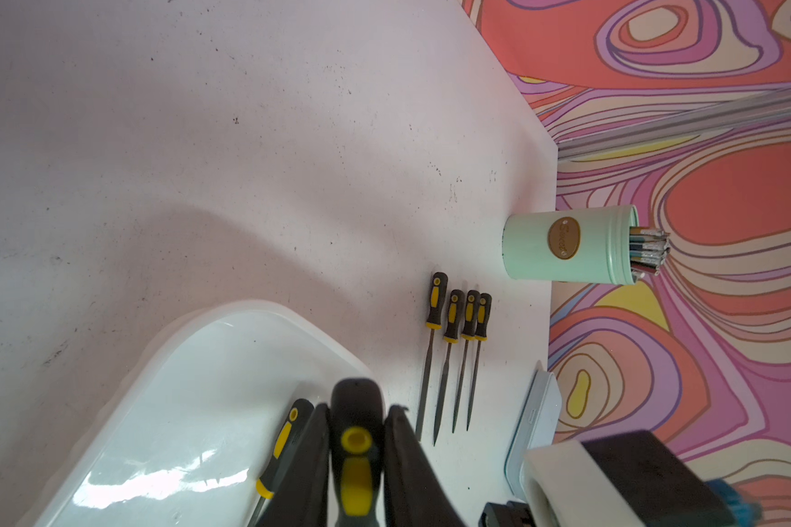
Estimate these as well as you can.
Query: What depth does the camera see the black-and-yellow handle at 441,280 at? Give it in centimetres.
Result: Approximately 35.4 centimetres.
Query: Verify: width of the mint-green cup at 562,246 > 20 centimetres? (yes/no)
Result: No.
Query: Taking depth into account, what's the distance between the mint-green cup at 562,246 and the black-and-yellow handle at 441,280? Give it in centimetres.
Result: Roughly 21.4 centimetres.
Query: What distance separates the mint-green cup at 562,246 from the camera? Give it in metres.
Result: Roughly 0.434 metres from the viewpoint.
